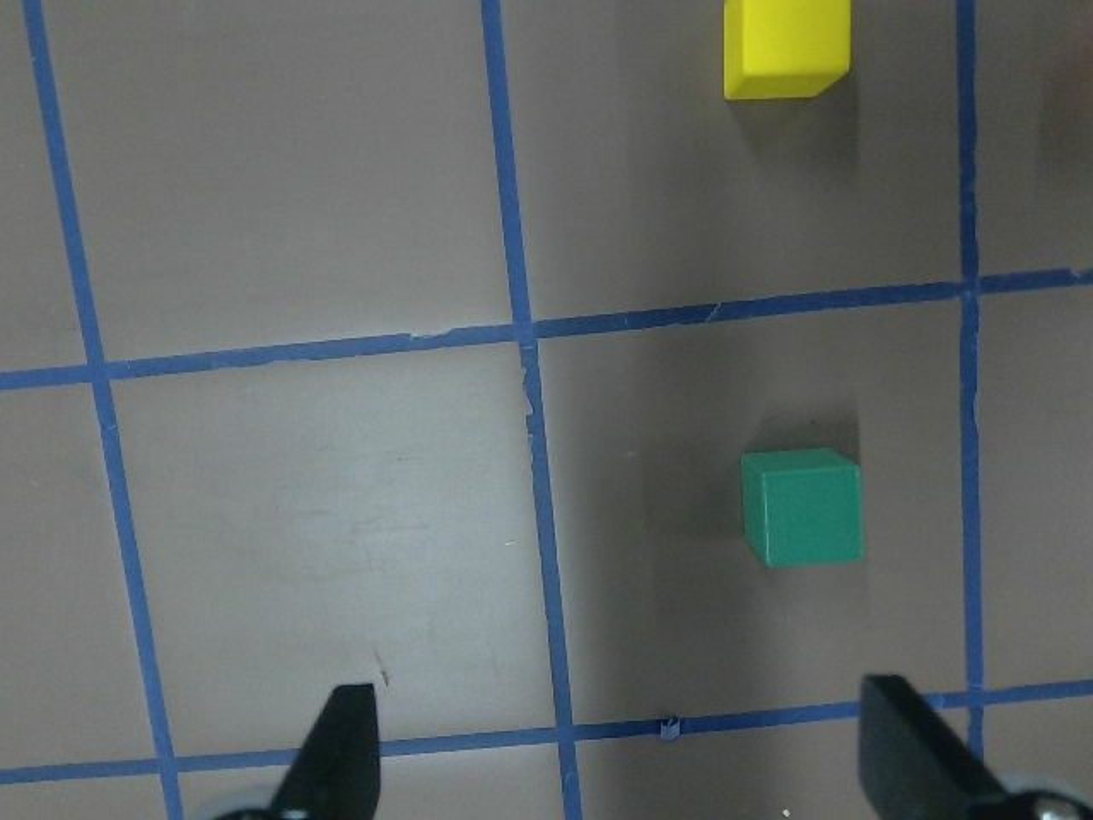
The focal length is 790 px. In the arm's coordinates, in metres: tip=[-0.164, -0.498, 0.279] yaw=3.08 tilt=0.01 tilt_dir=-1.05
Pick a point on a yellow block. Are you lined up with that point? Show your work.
Yellow block: at (784, 45)
Spot straight below the gripper: (581, 463)
Gap right in the image ~ 0.096 m
Gap up in the image ~ 0.204 m
Image right, in the arm's axes = (cos(yaw), sin(yaw)) = (cos(3.08), sin(3.08)) = (-0.998, 0.062)
Image up, in the arm's axes = (-sin(yaw), cos(yaw)) = (-0.062, -0.998)
Move = gap right * image right + gap up * image up = 0.096 * (-0.998, 0.062) + 0.204 * (-0.062, -0.998) = (-0.108, -0.198) m
Target = tip + move = (-0.164, -0.498) + (-0.108, -0.198) = (-0.272, -0.696) m
Length of the move = sqrt((-0.108)**2 + (-0.198)**2) = 0.226 m
Lined up (within 0.02 m)? 0.226 >= 0.02, so no
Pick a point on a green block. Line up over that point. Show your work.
Green block: at (803, 508)
Spot straight below the gripper: (581, 463)
Gap right in the image ~ 0.110 m
Gap up in the image ~ -0.015 m
Image right, in the arm's axes = (cos(yaw), sin(yaw)) = (cos(3.08), sin(3.08)) = (-0.998, 0.062)
Image up, in the arm's axes = (-sin(yaw), cos(yaw)) = (-0.062, -0.998)
Move = gap right * image right + gap up * image up = 0.110 * (-0.998, 0.062) + (-0.015) * (-0.062, -0.998) = (-0.109, 0.022) m
Target = tip + move = (-0.164, -0.498) + (-0.109, 0.022) = (-0.273, -0.476) m
Length of the move = sqrt((-0.109)**2 + 0.022**2) = 0.111 m
Lined up before the move (within 0.02 m)? 0.111 >= 0.02, so no
